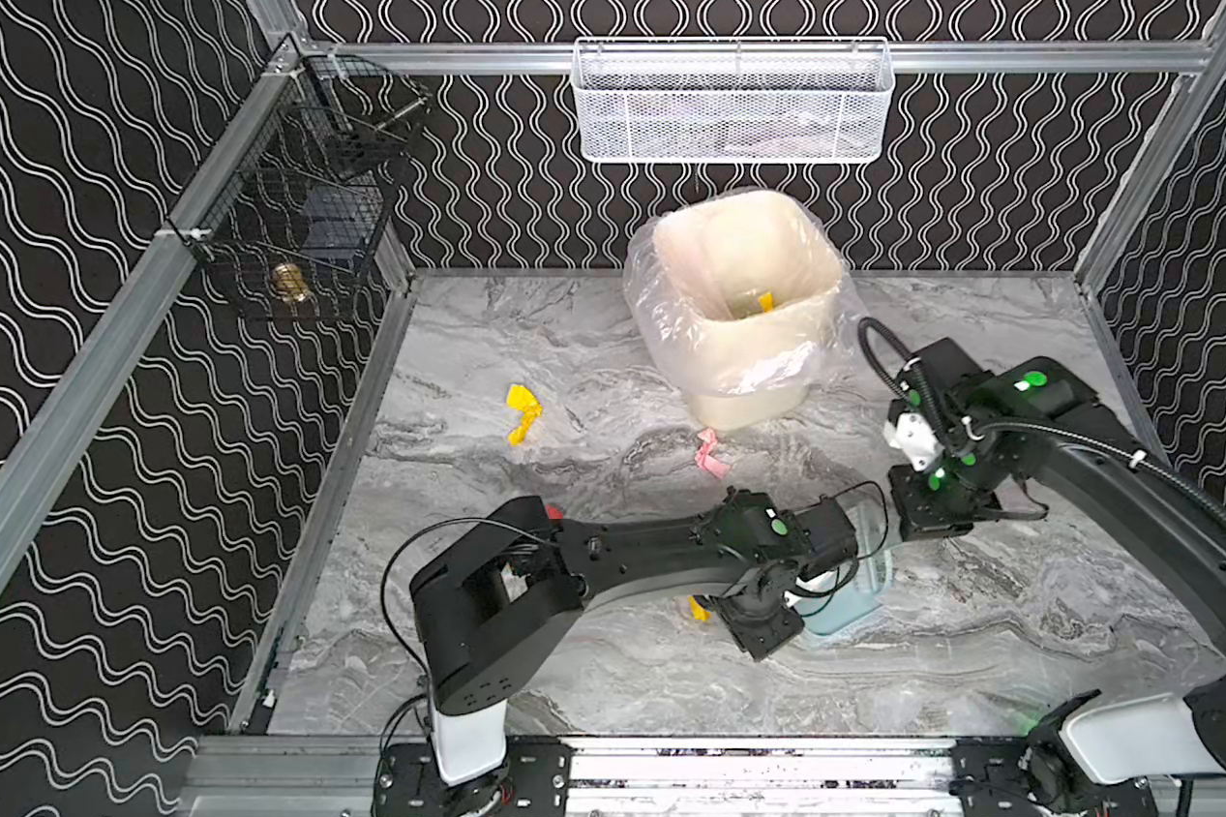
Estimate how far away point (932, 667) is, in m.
0.838
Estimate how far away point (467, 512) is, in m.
0.959
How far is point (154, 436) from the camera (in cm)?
71.9
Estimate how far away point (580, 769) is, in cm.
77.5
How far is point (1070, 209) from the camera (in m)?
1.162
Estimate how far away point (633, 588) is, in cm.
51.0
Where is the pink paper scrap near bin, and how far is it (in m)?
(708, 440), 1.000 m
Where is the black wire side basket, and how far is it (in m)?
(294, 226), 0.947 m
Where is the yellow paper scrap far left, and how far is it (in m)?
(518, 396), 1.059 m
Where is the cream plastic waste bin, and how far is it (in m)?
(752, 278), 1.040 m
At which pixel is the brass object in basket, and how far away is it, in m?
(288, 281), 0.834 m
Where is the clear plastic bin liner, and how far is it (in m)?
(732, 294), 1.059 m
